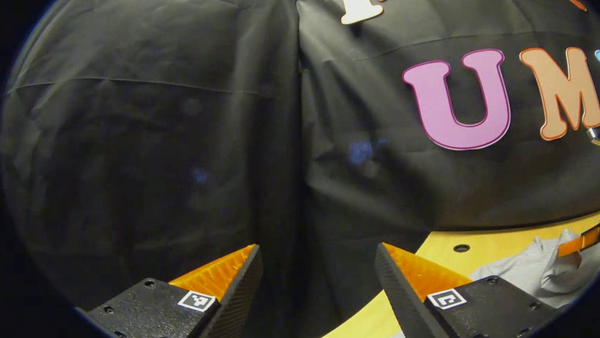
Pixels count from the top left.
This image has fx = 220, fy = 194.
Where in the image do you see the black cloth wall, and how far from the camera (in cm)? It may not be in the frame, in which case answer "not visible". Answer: <156, 141>, 35.9 cm
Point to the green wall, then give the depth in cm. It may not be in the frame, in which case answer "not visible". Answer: not visible
